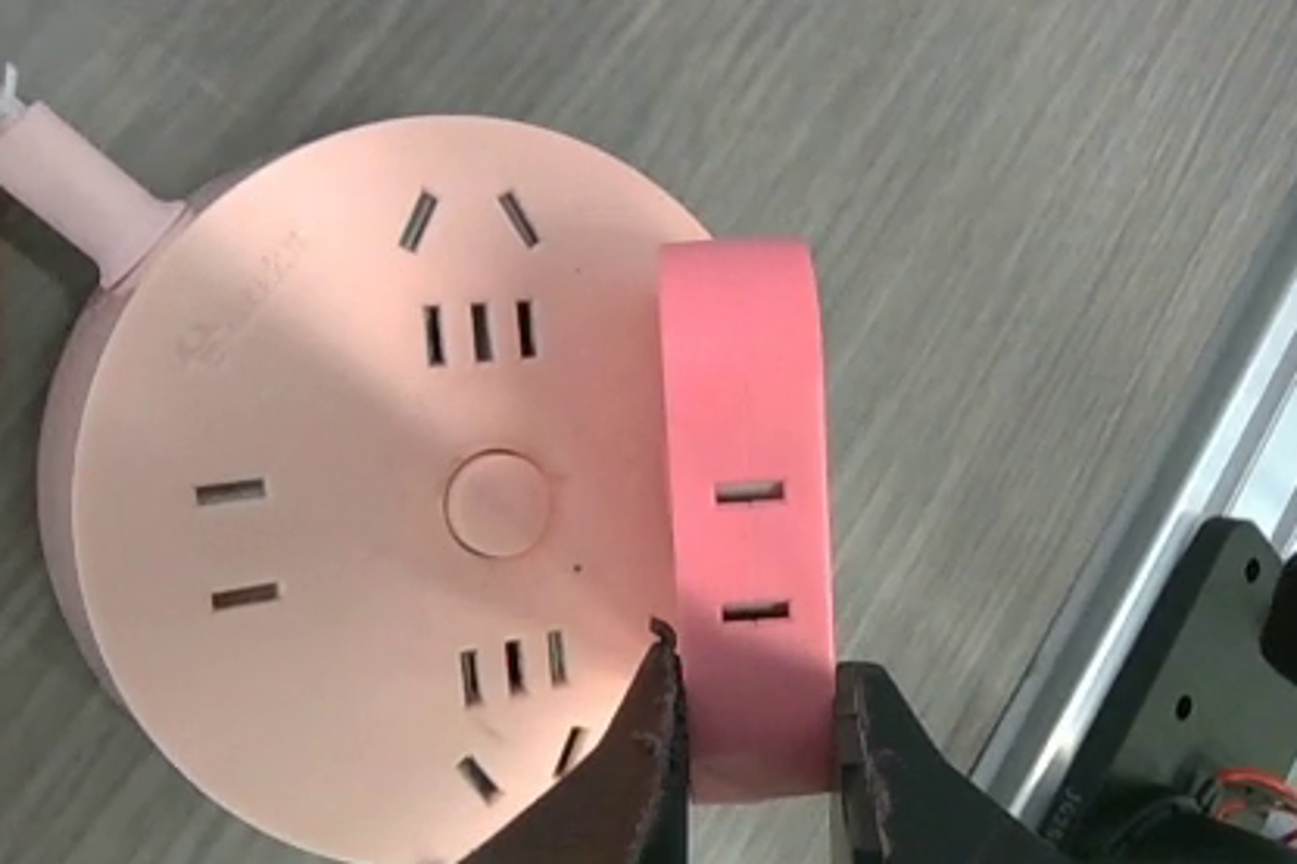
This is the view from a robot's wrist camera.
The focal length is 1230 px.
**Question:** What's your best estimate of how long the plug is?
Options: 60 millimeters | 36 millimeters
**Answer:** 60 millimeters

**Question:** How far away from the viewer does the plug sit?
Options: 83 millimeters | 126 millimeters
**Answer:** 126 millimeters

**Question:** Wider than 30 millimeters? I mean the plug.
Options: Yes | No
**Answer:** No

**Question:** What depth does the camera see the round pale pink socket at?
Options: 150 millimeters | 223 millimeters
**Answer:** 150 millimeters

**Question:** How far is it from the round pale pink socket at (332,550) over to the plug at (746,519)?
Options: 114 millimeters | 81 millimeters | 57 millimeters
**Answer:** 57 millimeters

